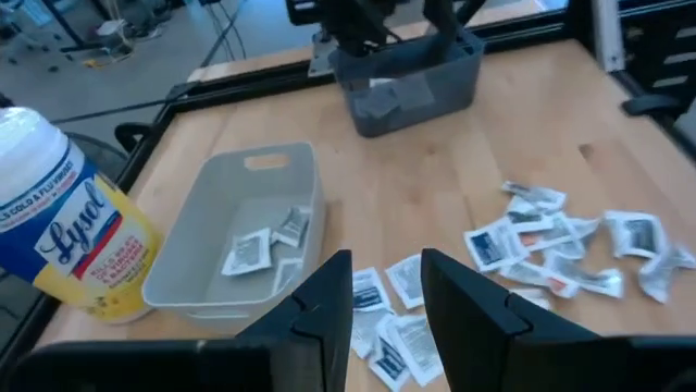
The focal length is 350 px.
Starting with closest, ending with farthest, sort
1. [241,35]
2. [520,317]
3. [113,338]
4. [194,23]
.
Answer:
1. [520,317]
2. [113,338]
3. [241,35]
4. [194,23]

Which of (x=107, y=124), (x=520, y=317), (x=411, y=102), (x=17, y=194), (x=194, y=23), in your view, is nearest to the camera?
(x=520, y=317)

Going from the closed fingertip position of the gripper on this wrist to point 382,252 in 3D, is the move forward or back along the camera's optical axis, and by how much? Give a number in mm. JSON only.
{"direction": "forward", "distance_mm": 264}

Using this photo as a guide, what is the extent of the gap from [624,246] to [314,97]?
48.3 cm

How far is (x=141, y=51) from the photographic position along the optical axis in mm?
3671

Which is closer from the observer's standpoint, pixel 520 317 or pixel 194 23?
pixel 520 317

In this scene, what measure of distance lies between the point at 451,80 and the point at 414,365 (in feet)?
1.151

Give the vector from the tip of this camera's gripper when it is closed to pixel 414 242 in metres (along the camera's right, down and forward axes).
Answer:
(0.057, 0.026, 0.262)

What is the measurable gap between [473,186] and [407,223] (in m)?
0.090

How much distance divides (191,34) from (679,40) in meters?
4.107

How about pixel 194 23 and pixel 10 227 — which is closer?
pixel 10 227

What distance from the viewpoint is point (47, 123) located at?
290 mm

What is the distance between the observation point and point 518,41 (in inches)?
22.49

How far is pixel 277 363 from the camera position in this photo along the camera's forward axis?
0.119ft

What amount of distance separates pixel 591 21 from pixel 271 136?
0.516 metres

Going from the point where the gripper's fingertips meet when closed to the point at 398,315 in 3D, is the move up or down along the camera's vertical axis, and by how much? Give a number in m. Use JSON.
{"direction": "down", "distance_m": 0.087}

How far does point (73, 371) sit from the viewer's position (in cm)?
3.6

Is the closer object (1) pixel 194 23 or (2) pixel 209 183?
(2) pixel 209 183

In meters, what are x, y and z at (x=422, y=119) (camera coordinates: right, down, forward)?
(0.101, -0.113, 0.497)

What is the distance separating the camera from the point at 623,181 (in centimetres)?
36.6

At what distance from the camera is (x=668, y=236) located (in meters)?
0.315

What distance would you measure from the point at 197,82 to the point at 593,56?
27.70 inches

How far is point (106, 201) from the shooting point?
319 mm

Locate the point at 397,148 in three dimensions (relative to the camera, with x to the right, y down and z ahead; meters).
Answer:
(0.063, -0.068, 0.477)

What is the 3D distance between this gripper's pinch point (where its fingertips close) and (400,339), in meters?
0.218

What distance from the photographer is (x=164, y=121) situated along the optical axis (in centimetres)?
65.5

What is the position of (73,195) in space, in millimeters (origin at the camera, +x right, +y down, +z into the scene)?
(-231, -3, 290)
